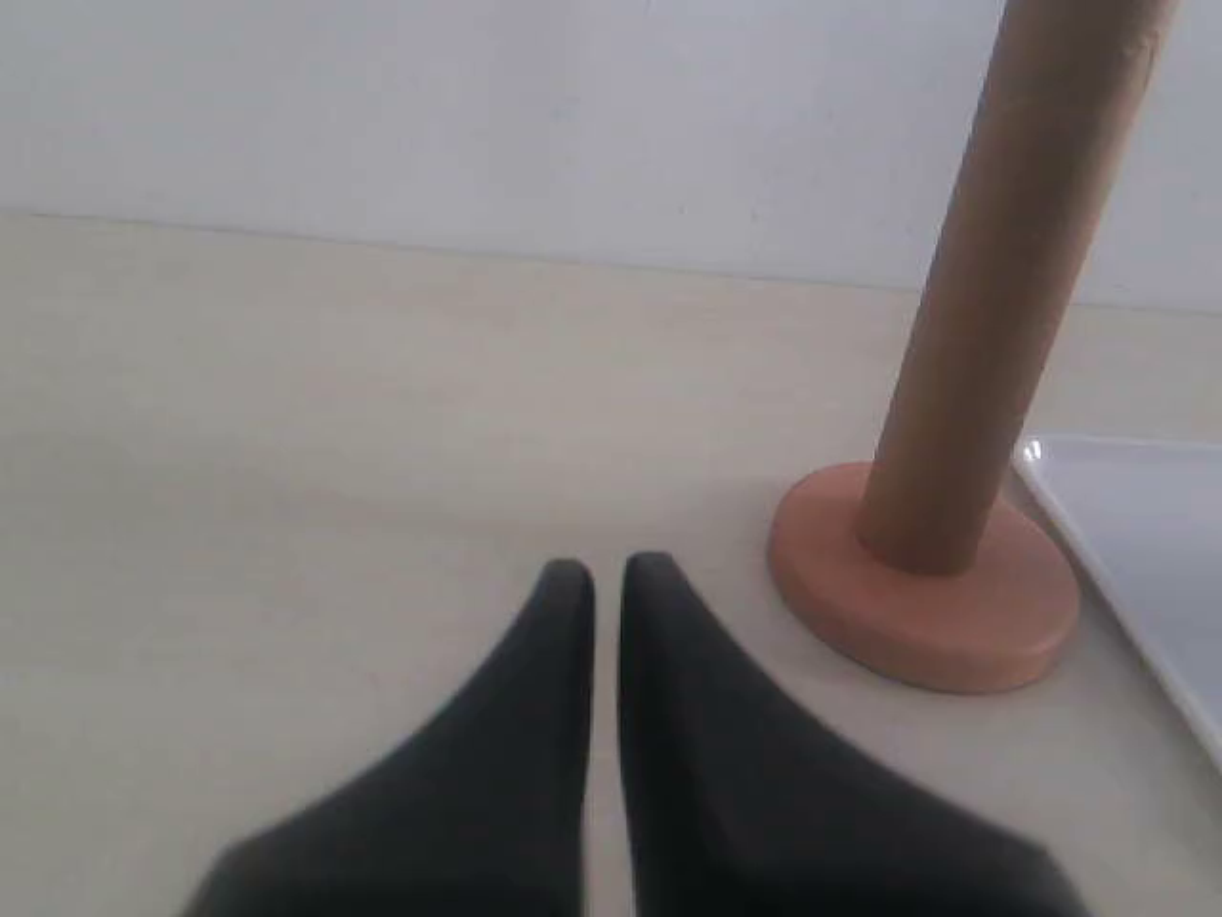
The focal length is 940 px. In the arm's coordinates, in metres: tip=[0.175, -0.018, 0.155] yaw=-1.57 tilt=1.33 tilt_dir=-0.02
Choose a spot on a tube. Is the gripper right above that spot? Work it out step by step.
Tube: pixel (995, 285)
Going straight down, the gripper lands: below the image
Error right in the image ≈ 0.135 m
Error up in the image ≈ 0.212 m
Image right, in the arm's axes = (cos(yaw), sin(yaw)) = (cos(-1.57), sin(-1.57)) = (0.001, -1.000)
Image up, in the arm's axes = (-sin(yaw), cos(yaw)) = (1.000, 0.001)
Move = error right * image right + error up * image up = 0.135 * (0.001, -1.000) + 0.212 * (1.000, 0.001) = (0.212, -0.135) m
New position = tip + move = (0.175, -0.018) + (0.212, -0.135) = (0.387, -0.153) m
Length of the move = sqrt(0.212^2 + (-0.135)^2) = 0.251 m
Lined up (within 0.02 m)? 0.251 >= 0.02, so no
